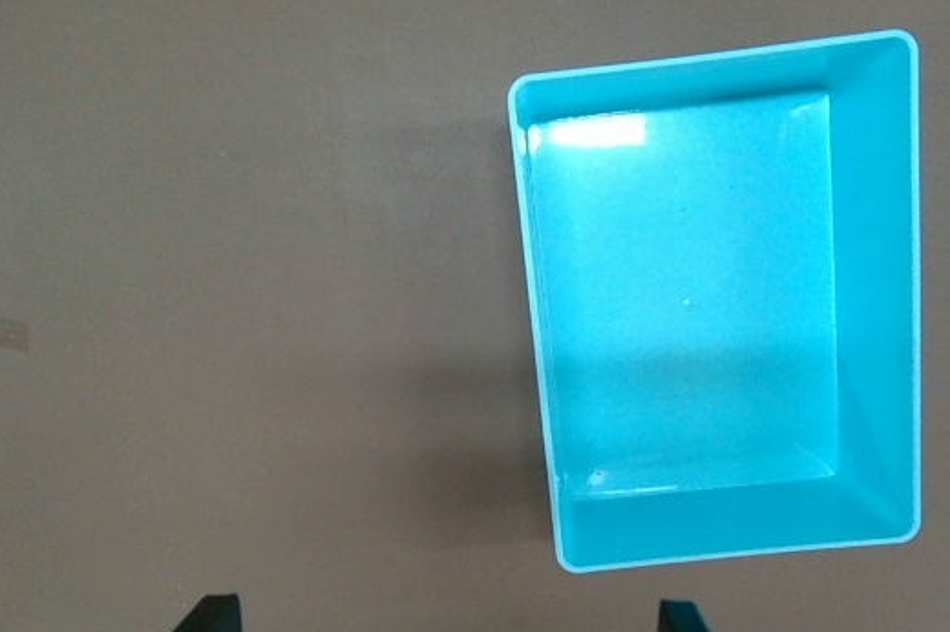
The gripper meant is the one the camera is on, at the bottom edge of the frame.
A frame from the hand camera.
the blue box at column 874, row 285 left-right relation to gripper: Right.
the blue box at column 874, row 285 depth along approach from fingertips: 12.7 in.
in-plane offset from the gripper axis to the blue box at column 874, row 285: Right: 10.5 in, up: 2.9 in.
